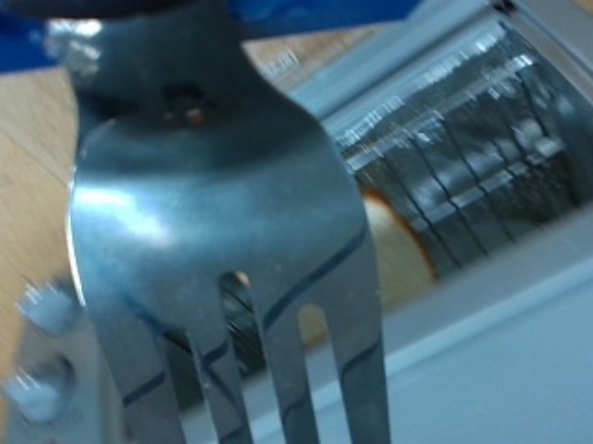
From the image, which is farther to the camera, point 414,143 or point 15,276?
point 15,276

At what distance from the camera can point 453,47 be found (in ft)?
1.07

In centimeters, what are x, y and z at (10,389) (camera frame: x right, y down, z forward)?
(-16.9, 9.7, 32.6)

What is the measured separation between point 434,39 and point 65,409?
0.30 m

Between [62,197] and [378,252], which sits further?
[62,197]

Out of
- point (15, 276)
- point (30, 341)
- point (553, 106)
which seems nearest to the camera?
point (553, 106)

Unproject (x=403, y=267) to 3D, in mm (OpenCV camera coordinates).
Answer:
(59, 29, 344)

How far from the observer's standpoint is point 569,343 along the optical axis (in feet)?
0.81

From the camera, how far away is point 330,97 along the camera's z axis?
349 mm

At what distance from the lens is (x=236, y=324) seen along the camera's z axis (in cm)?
43.4

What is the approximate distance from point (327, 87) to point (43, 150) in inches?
8.86

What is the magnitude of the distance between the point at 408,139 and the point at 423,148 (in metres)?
0.01

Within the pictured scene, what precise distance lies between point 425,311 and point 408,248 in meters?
0.09

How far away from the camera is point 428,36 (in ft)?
1.09

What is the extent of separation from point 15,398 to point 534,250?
11.45 inches

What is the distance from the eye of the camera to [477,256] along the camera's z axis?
0.43 meters

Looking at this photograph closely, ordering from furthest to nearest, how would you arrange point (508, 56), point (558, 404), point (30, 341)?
point (30, 341) > point (508, 56) > point (558, 404)

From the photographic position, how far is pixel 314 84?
0.35 m

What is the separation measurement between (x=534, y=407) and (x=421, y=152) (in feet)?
0.58

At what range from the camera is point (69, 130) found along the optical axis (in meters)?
0.42

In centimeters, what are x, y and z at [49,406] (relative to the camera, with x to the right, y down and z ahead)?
(-14.3, 10.5, 32.0)

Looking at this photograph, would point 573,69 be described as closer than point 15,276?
Yes

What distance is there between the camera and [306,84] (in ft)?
1.13
